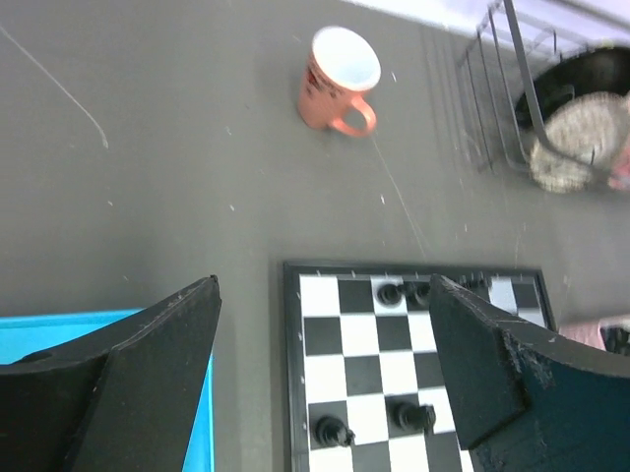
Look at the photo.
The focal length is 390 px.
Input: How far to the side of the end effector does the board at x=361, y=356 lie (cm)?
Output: It comes to 4 centimeters right.
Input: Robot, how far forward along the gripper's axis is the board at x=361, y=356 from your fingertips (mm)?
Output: About 58 millimeters, forward only.
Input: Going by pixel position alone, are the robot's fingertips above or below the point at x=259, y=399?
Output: The robot's fingertips appear above the point at x=259, y=399 in the image.
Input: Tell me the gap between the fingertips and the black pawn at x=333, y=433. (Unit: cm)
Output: 20 centimeters, roughly.
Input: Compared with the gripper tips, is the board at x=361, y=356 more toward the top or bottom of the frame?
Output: The board at x=361, y=356 is nearer the bottom of the frame than the gripper tips.
